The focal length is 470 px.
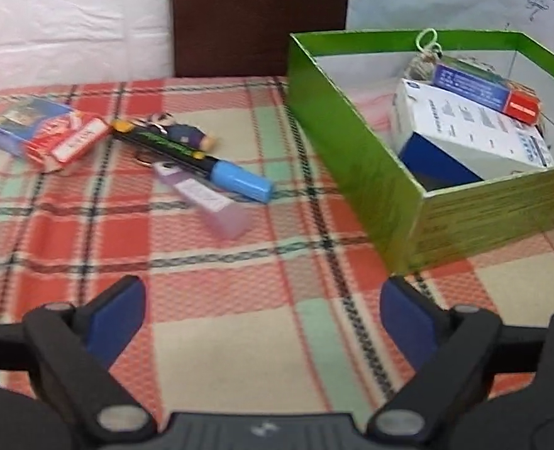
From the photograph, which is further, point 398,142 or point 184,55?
point 184,55

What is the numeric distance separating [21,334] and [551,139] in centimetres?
46.7

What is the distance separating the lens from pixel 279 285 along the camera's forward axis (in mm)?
268

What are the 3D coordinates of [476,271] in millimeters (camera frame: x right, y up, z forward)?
(129, -32, 285)

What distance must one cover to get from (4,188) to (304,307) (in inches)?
9.00

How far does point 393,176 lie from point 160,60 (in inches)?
11.64

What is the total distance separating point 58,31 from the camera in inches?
15.53

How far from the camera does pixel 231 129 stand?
1.230 ft

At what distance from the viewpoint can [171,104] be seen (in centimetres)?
39.7

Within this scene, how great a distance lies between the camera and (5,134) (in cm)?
31.7

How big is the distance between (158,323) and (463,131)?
0.718 ft

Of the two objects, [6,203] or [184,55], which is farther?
[184,55]

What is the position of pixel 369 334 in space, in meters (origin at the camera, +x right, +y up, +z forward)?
(0.050, -0.060, 0.249)

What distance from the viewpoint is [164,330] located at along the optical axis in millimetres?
242

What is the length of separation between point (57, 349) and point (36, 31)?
1.381 feet

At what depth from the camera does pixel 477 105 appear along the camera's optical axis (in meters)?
0.315

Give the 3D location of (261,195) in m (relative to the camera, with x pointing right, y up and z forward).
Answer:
(-0.010, 0.019, 0.304)

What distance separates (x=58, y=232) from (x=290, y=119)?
0.211 m

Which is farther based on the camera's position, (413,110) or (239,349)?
(413,110)

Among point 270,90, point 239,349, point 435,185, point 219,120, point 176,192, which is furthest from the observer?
point 270,90

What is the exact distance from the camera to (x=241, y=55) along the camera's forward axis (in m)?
0.437

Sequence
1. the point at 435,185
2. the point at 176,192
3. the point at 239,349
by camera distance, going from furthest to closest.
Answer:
the point at 176,192
the point at 435,185
the point at 239,349

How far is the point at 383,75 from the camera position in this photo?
0.410 metres
